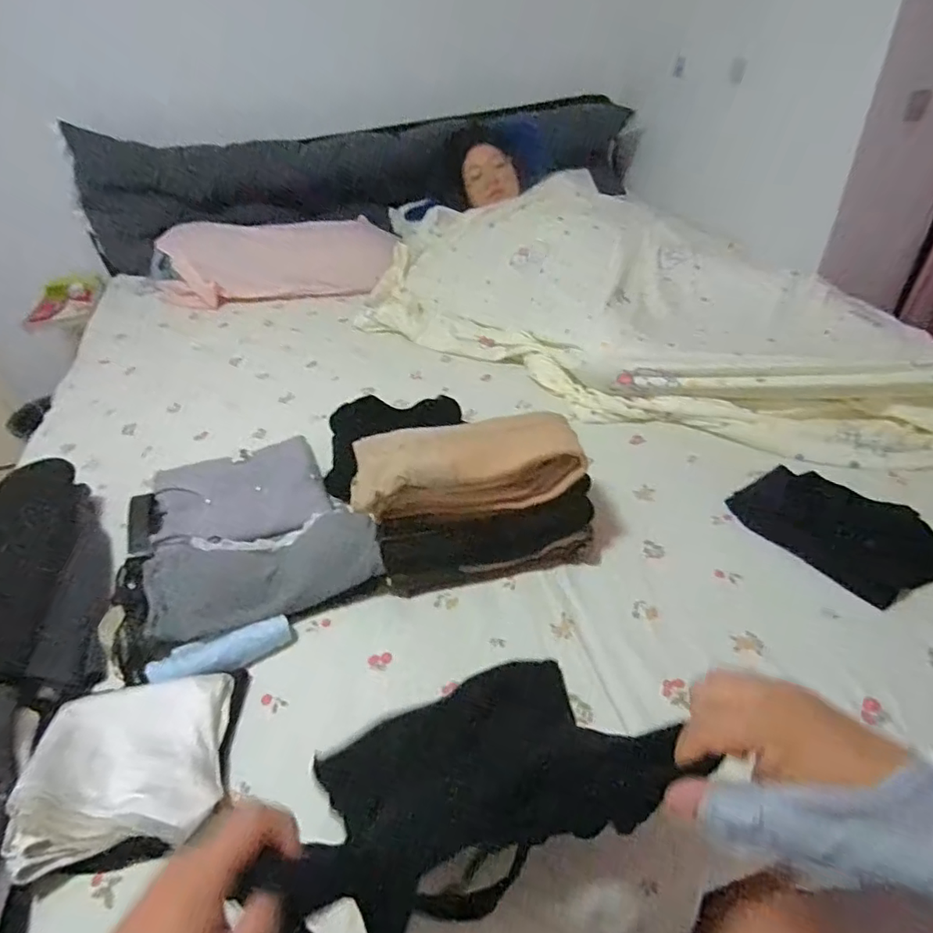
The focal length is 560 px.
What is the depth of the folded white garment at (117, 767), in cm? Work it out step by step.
Edges: (12, 883), (232, 678)
True size ≈ 30.0 cm
Size in pixels = √((232 - 12)² + (883 - 678)²) = 301 px
Distance from the camera = focal length · true size / size in pixels = 560 · 30.0 / 301 = 55.8 cm
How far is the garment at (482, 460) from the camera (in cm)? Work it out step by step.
Edges: (350, 484), (584, 454)
True size ≈ 31.7 cm
Size in pixels = √((584 - 350)² + (484 - 454)²) = 236 px
Distance from the camera = focal length · true size / size in pixels = 560 · 31.7 / 236 = 75.2 cm
